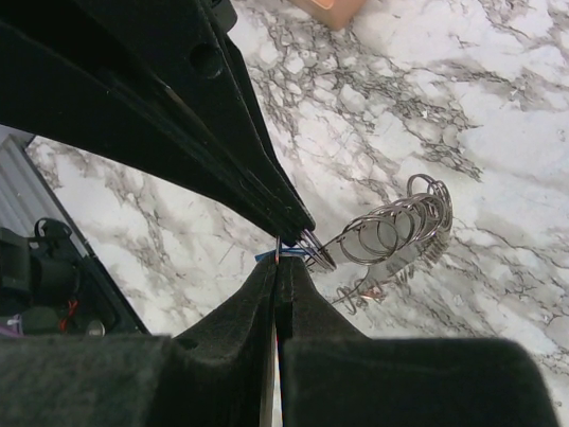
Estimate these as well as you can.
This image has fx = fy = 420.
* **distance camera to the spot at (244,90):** 16.1 cm
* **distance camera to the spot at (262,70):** 52.5 cm
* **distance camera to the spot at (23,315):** 57.3 cm
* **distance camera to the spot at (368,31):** 47.9 cm
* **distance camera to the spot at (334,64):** 48.7 cm
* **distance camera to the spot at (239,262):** 48.1 cm
